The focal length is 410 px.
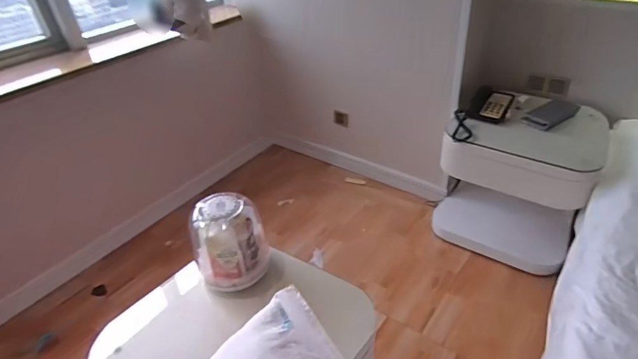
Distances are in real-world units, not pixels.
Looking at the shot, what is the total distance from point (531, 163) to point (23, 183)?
6.011 feet

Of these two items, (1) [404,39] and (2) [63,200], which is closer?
(2) [63,200]

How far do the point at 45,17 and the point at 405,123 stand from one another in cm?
163.2

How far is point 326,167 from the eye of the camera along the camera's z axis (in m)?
2.414

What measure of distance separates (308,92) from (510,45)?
1064 mm

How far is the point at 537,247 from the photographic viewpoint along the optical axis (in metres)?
1.727

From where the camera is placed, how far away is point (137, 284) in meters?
1.737

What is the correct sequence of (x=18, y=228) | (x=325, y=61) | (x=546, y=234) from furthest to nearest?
(x=325, y=61) > (x=546, y=234) > (x=18, y=228)

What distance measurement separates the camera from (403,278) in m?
1.752

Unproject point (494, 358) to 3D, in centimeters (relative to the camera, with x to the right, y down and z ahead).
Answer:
(62.0, 63.1, 141.9)

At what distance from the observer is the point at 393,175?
2.261 meters

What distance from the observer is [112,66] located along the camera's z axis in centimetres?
159.5

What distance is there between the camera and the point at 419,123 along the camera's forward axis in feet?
6.808

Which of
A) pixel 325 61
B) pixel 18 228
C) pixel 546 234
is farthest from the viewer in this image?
pixel 325 61

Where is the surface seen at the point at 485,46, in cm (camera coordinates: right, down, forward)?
(78.6, -62.7, 193.3)

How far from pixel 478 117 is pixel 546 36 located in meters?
0.543

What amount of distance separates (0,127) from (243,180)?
117.5 centimetres

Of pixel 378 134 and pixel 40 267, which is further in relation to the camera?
pixel 378 134

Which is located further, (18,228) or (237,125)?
(237,125)

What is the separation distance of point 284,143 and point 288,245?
0.750 meters

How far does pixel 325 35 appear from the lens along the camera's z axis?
2.173 meters

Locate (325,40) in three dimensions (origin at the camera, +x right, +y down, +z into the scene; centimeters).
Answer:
(3.6, -73.1, 218.3)

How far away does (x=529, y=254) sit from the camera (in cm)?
172.1
